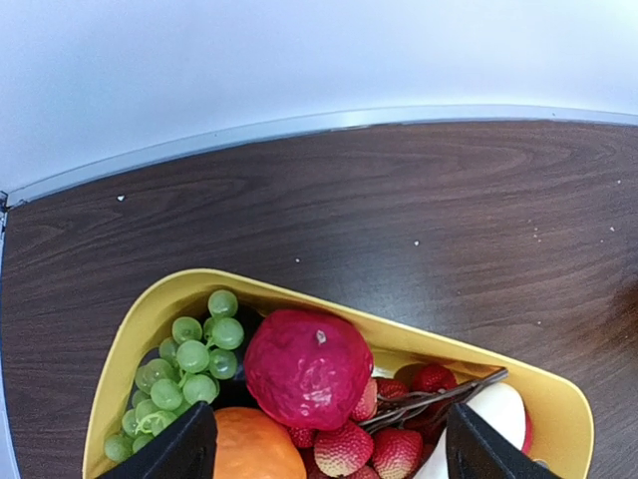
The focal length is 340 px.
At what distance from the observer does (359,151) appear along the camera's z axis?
1.093 feet

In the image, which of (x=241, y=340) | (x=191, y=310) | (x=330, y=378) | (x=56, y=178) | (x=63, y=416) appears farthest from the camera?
(x=56, y=178)

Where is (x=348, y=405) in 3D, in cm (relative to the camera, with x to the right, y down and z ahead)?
(1.1, 8.1, 16.2)

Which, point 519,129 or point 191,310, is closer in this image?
point 191,310

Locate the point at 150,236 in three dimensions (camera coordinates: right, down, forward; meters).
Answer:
(-0.176, -0.014, 0.302)

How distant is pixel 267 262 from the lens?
0.298 m

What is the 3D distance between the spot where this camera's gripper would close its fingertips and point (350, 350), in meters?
0.074

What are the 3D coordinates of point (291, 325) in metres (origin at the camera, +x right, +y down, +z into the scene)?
(-0.018, 0.039, 0.167)

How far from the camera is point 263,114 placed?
335mm

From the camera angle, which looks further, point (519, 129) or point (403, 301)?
point (519, 129)

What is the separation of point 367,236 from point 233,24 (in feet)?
0.719

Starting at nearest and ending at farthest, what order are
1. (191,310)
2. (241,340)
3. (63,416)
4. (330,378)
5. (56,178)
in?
(330,378) → (241,340) → (191,310) → (63,416) → (56,178)

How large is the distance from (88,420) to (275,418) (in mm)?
242

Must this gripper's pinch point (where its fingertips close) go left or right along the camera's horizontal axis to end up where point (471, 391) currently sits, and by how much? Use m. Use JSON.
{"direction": "right", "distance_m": 0.088}

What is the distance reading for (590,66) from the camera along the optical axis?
0.963 ft

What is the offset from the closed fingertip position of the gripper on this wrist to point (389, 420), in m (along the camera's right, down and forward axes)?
(0.041, 0.062, 0.111)

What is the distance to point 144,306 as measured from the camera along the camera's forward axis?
0.563 feet

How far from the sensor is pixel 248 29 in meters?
0.228

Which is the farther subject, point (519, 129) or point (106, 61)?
point (519, 129)

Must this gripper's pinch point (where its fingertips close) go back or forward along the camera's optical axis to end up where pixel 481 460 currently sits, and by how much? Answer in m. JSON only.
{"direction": "back", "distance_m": 0.027}

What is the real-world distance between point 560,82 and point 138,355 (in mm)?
530

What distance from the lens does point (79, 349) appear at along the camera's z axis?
267mm

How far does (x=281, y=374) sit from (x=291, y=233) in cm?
16.9

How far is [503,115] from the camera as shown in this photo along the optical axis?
14.15 inches

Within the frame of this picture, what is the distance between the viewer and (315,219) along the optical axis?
31.1cm

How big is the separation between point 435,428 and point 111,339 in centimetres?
29.5

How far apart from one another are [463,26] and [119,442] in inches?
16.66
